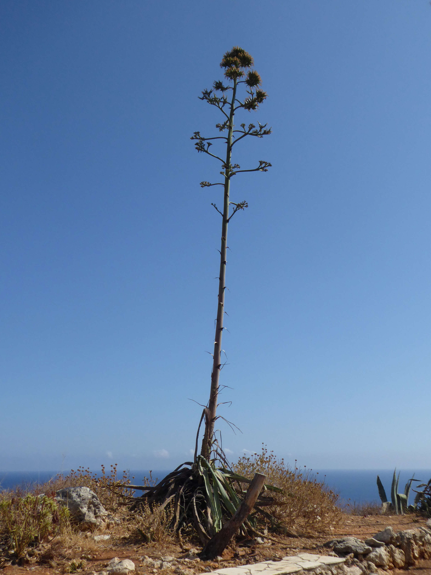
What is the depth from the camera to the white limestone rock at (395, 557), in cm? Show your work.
Edge pixels: (391, 544), (398, 568)
True size across the line of sight ≈ 33.3 cm
Apparent size = √((398 - 391)² + (568 - 544)²) = 25 px
Focal length ≈ 430 px
Distance = focal length × true size / apparent size = 430 × 33.3 / 25 = 572.8 cm
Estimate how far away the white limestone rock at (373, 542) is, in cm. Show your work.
Edge pixels: (366, 538), (383, 546)
True size across the line of sight ≈ 24.8 cm
Apparent size = √((383 - 366)² + (546 - 538)²) = 19 px
Distance = focal length × true size / apparent size = 430 × 24.8 / 19 = 561.3 cm
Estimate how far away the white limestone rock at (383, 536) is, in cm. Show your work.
Edge pixels: (373, 538), (391, 526)
True size across the line of sight ≈ 29.4 cm
Apparent size = √((391 - 373)² + (538 - 526)²) = 22 px
Distance = focal length × true size / apparent size = 430 × 29.4 / 22 = 574.6 cm
